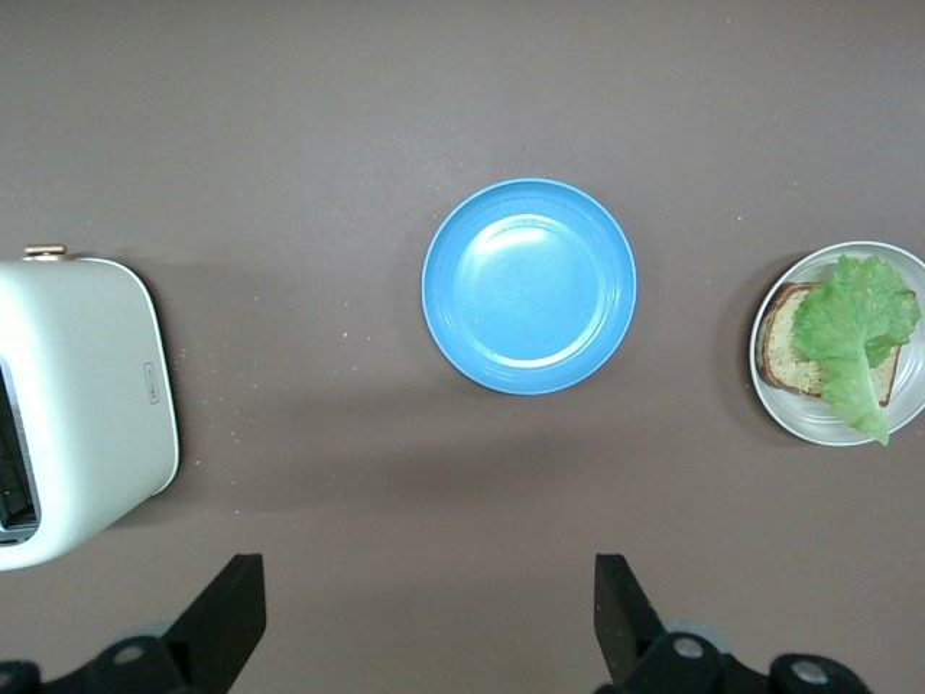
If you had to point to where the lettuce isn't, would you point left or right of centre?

left

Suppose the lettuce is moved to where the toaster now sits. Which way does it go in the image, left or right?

left

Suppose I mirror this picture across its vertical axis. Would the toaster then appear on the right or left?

right

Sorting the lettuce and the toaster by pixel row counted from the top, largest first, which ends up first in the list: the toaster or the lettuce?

the toaster

